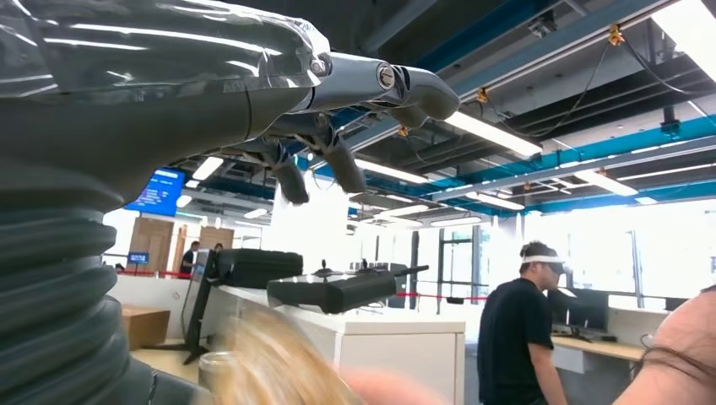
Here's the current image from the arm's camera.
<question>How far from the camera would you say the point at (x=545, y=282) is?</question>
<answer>Looks like 1.83 metres.</answer>
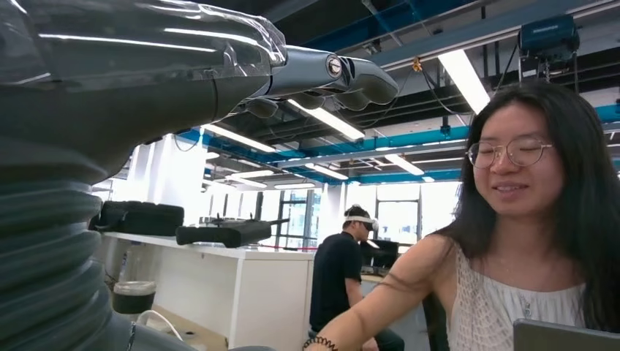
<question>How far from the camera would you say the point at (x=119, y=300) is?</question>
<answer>Looks like 0.70 metres.</answer>
